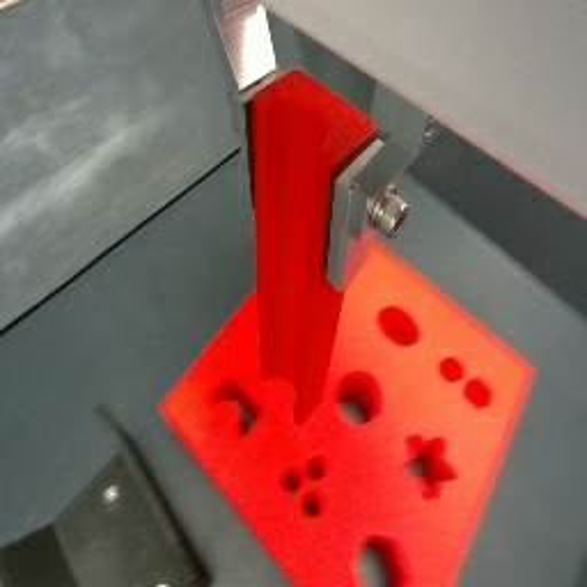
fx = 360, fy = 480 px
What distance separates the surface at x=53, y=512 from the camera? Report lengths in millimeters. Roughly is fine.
306
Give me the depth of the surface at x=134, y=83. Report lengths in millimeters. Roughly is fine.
428
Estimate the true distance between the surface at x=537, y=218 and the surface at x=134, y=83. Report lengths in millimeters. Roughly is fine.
481
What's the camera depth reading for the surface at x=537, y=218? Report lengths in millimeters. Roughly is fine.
393
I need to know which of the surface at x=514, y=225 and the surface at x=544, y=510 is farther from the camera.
surface at x=514, y=225
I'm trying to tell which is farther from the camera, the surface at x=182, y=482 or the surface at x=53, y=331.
surface at x=53, y=331
